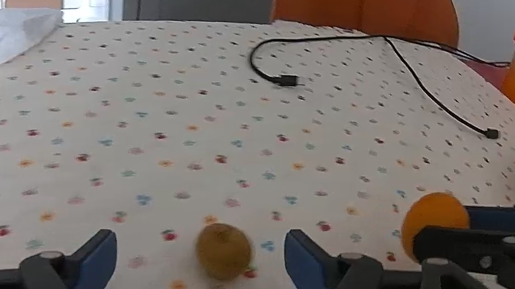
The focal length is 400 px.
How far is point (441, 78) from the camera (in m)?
0.460
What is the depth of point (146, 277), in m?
0.181
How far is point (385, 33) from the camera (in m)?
0.769
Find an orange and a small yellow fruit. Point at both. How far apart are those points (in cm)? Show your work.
Orange: at (438, 209), depth ≈ 16.1 cm
Small yellow fruit: at (223, 249), depth ≈ 17.9 cm
Difference across the image ≈ 10.3 cm
Depth difference = 17.9 - 16.1 = 1.8 cm
Distance = sqrt(difference across the image^2 + depth difference^2) = sqrt(10.3^2 + 1.8^2) = 10.5 cm
